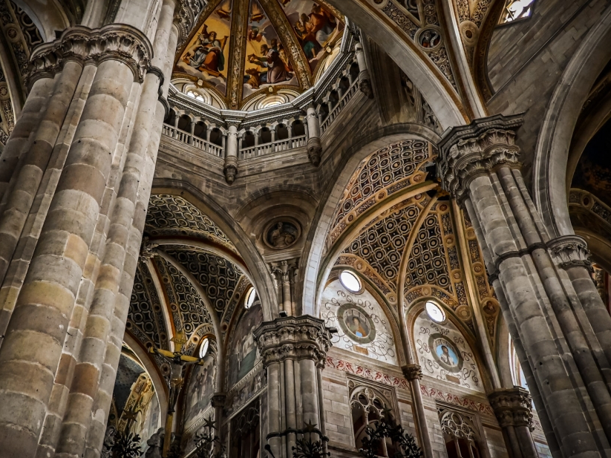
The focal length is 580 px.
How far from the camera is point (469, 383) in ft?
57.3

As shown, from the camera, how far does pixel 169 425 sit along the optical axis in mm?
18179

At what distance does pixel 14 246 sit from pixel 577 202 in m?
12.6

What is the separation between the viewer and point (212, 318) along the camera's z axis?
18.1 meters

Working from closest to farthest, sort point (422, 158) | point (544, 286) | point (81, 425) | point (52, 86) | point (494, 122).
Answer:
point (81, 425)
point (52, 86)
point (544, 286)
point (494, 122)
point (422, 158)

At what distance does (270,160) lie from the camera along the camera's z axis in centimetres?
1665

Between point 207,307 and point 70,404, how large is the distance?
1390 centimetres

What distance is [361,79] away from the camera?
48.3 ft

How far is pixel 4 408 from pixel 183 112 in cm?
1387

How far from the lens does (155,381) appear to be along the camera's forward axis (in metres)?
19.0

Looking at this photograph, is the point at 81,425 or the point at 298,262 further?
the point at 298,262

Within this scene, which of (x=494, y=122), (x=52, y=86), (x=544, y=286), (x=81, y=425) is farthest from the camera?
(x=494, y=122)

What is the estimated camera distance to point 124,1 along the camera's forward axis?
7476 millimetres

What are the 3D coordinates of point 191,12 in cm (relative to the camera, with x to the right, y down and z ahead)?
(-178, -340, 883)

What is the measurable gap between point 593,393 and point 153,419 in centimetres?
1538

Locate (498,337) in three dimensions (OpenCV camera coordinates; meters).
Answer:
(5.79, 3.25, 18.18)

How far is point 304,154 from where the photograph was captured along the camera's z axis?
54.5 feet

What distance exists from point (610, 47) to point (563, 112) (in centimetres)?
129

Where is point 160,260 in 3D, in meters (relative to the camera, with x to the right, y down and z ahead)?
(-4.63, 1.02, 18.24)

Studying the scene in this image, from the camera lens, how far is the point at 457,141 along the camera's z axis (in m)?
10.2

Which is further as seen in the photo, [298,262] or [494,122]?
[298,262]

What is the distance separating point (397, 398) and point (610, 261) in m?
6.17

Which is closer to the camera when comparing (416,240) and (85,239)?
(85,239)
